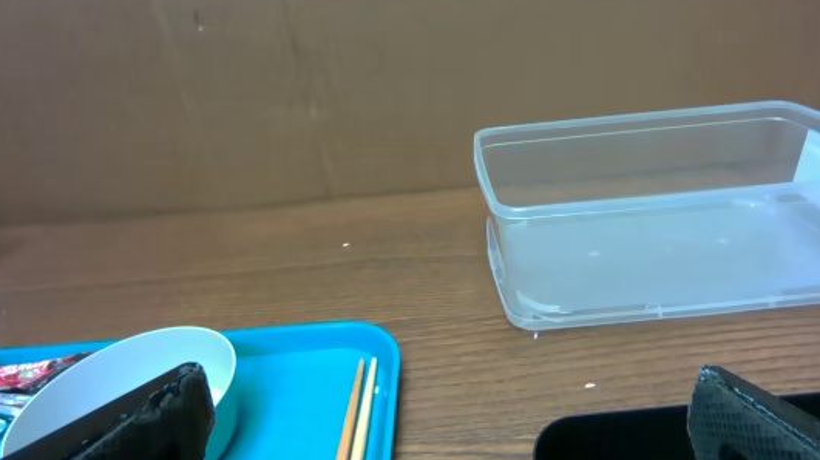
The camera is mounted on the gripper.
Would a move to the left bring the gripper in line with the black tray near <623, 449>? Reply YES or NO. NO
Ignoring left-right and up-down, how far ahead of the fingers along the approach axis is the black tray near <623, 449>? The black tray near <623, 449>: 112 mm.
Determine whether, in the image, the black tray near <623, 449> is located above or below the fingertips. In the image, the black tray near <623, 449> is below the fingertips.
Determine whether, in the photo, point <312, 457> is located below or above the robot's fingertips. In the photo, point <312, 457> is below the robot's fingertips.
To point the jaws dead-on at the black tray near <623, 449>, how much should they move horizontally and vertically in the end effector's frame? You'd move 90 mm right and 151 mm down.
